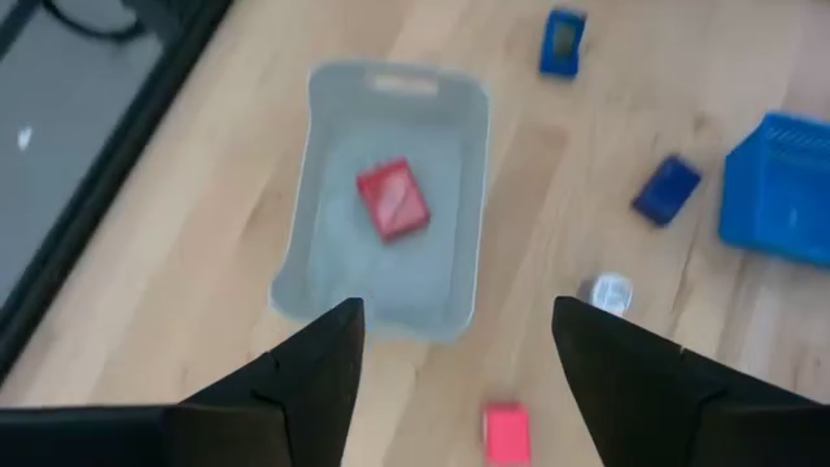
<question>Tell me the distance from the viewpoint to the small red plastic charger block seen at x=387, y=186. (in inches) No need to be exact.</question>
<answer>14</answer>
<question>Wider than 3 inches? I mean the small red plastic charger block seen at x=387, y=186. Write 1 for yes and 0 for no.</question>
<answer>0</answer>
